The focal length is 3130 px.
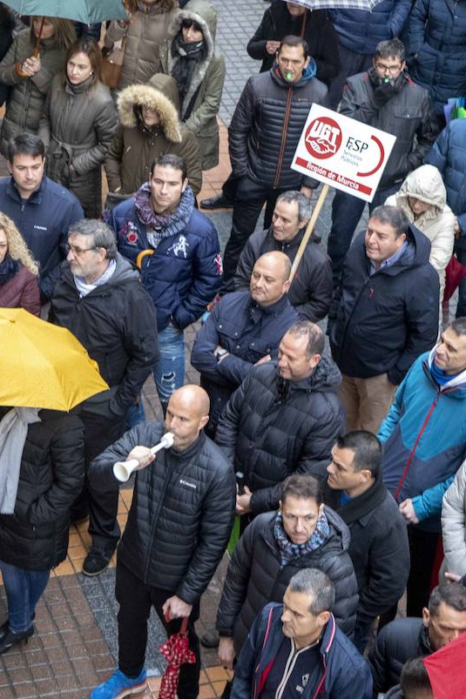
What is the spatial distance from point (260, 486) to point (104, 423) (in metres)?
1.30

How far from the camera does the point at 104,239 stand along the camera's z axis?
1485 centimetres

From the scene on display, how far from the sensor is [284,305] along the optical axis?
595 inches

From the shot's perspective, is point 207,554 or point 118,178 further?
point 118,178

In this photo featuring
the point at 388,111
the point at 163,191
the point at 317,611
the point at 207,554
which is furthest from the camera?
the point at 388,111

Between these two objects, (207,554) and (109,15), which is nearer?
(207,554)

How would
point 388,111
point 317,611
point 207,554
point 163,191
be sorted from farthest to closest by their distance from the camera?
point 388,111, point 163,191, point 207,554, point 317,611

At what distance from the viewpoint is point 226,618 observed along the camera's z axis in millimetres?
12948

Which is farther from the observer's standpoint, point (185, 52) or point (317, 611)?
point (185, 52)

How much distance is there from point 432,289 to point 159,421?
3046 millimetres

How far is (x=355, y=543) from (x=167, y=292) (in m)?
3.87

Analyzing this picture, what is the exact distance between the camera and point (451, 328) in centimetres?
1401

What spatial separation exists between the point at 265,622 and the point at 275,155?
24.7ft

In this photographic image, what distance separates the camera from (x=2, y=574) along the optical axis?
14531 mm

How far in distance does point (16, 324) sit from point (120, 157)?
5.24m

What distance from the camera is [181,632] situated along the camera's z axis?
1339 cm

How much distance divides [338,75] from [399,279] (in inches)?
217

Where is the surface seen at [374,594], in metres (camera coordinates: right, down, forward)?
(0.60, 1.04, 13.22)

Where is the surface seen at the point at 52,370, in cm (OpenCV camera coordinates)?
(-75, 9, 1309)

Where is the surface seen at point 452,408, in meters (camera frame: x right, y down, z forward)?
(1.01, 0.27, 14.32)

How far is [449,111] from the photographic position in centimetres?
1979

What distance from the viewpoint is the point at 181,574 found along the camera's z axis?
527 inches

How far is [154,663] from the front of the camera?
14.9 metres
